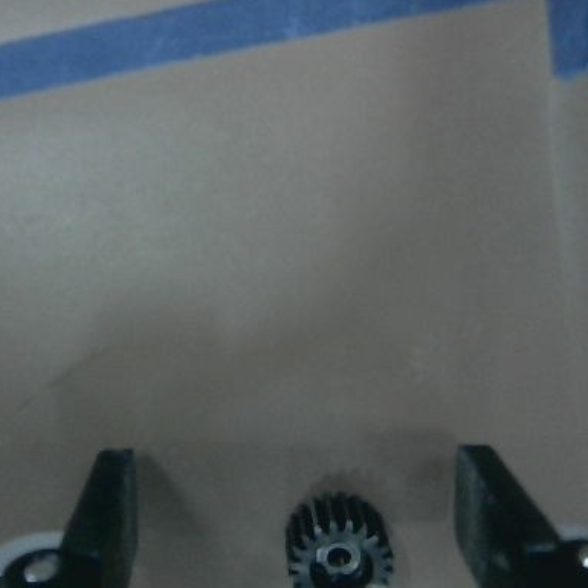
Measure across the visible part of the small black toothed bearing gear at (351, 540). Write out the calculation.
Actual size ~ 2.1 cm
Edges: (286, 540), (387, 540)
Size in the image = 387 - 286 = 101 px
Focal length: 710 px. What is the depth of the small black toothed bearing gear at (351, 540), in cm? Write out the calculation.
Distance from the camera = focal length * actual size / size in the image = 710 * 2.1 / 101 = 14.8 cm
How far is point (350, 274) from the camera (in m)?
0.144
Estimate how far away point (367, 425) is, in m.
0.151
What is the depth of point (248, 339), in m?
0.147
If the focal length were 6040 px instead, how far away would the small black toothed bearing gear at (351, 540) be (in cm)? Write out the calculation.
Distance from the camera = focal length * actual size / size in the image = 6040 * 2.1 / 101 = 125.6 cm
